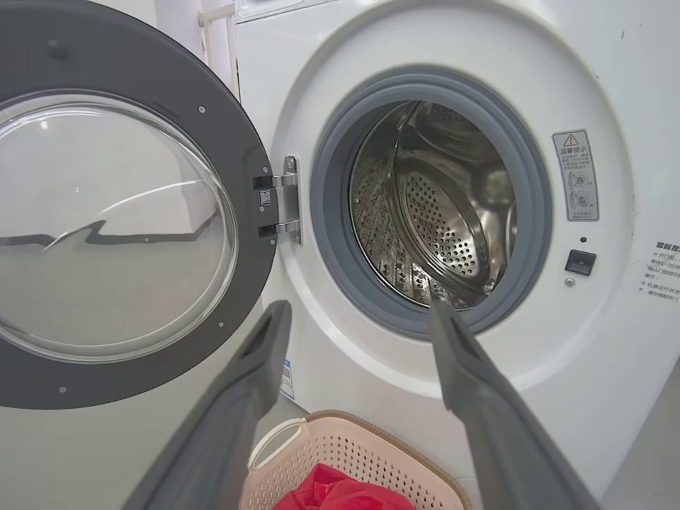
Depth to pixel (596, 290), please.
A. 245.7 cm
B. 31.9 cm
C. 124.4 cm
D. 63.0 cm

B.

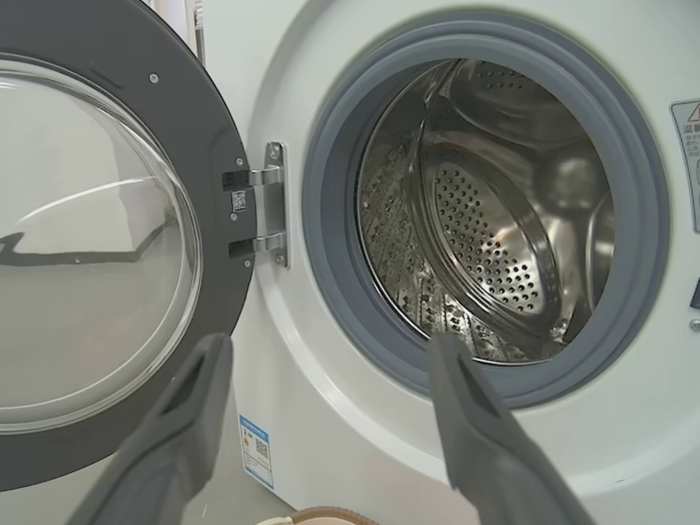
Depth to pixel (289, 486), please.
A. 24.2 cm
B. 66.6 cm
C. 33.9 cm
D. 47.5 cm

B.

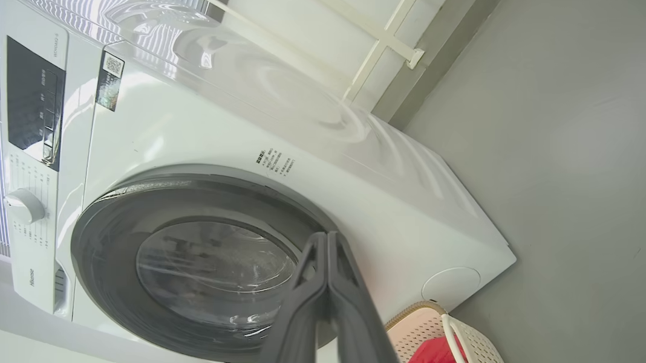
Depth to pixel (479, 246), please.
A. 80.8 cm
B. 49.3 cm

B.

